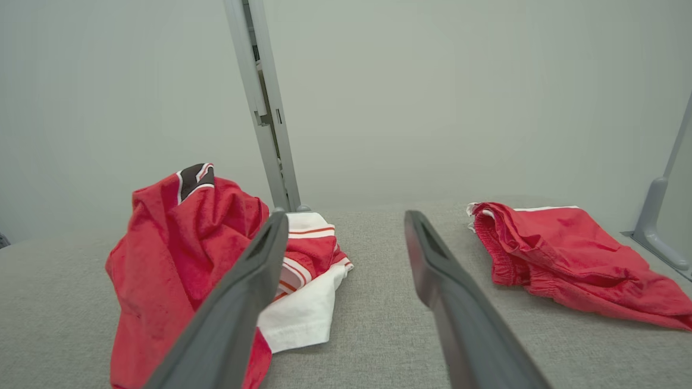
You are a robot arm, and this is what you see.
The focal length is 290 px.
Question: Which one's nearer, the spot at pixel (598,345) or the spot at pixel (287,188)?
(1) the spot at pixel (287,188) (2) the spot at pixel (598,345)
Answer: (2)

Question: Answer this for the image: the spot at pixel (5,167) closer to the camera than the spot at pixel (356,251)?
(1) Yes (2) No
Answer: (2)

Question: Along the viewing direction, how far away is the spot at pixel (99,20)?
(1) 108.7 cm (2) 191.4 cm (3) 61.7 cm
Answer: (3)

Question: which of the spot at pixel (534,342) and the spot at pixel (263,284) does the camera see from farther away
(1) the spot at pixel (534,342) (2) the spot at pixel (263,284)
Answer: (1)

Question: Between the spot at pixel (287,188) and the spot at pixel (598,345), what's the distance?
(1) 139.9 cm (2) 67.7 cm
Answer: (2)

